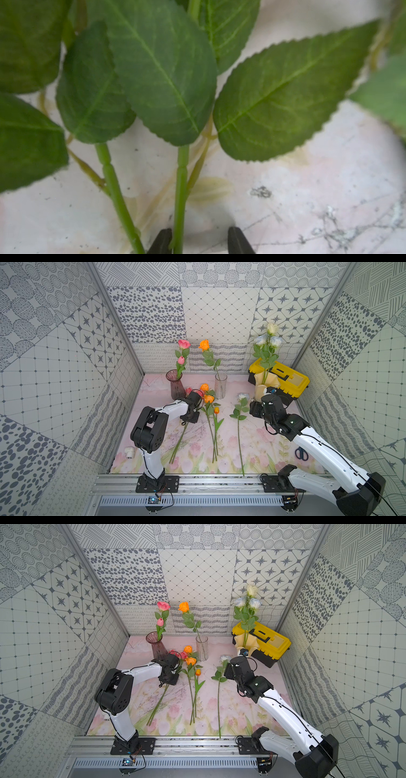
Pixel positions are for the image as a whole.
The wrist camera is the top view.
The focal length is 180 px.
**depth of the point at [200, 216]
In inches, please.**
3.6 in.

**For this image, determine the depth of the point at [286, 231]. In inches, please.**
3.7 in.

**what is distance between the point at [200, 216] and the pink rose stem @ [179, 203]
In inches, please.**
0.7 in.

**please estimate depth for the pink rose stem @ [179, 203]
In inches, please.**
3.3 in.

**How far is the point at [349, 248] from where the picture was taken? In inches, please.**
3.7 in.

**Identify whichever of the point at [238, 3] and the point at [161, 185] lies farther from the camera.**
The point at [161, 185].

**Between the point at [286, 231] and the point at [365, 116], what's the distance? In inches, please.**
2.5 in.

